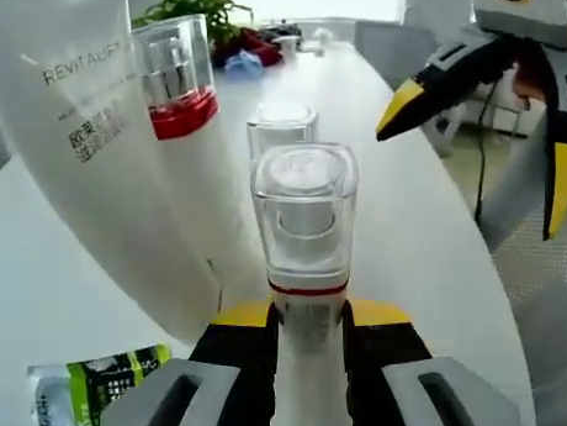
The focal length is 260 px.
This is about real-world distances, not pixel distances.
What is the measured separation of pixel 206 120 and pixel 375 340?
107 mm

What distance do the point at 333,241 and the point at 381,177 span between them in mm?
217

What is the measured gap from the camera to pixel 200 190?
111 millimetres

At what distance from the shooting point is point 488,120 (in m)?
1.777

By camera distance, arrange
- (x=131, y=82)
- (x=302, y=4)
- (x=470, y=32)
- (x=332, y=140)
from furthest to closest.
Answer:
(x=302, y=4) → (x=332, y=140) → (x=470, y=32) → (x=131, y=82)

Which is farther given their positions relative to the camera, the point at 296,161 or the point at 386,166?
the point at 386,166

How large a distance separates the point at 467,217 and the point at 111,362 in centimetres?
32.0

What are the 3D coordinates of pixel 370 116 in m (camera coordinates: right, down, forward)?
(0.142, -0.156, 0.390)

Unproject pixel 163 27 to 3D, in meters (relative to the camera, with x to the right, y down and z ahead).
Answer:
(-0.051, -0.073, 0.078)

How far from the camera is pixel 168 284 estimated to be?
90 mm

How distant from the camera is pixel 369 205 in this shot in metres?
0.233

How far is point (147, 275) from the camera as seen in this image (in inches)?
3.15

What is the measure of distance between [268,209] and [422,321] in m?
0.141

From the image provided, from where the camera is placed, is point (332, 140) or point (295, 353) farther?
point (332, 140)

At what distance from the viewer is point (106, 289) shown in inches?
6.96

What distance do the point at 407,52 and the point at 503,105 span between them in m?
1.430

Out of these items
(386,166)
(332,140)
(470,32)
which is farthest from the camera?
(332,140)

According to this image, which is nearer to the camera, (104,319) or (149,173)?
(149,173)

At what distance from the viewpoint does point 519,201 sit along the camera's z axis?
0.166m

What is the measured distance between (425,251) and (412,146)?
18.1 cm

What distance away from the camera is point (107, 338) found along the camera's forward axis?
0.472ft

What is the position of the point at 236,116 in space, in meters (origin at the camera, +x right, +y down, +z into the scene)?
(-0.084, -0.163, 0.422)

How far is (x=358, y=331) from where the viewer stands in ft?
0.266
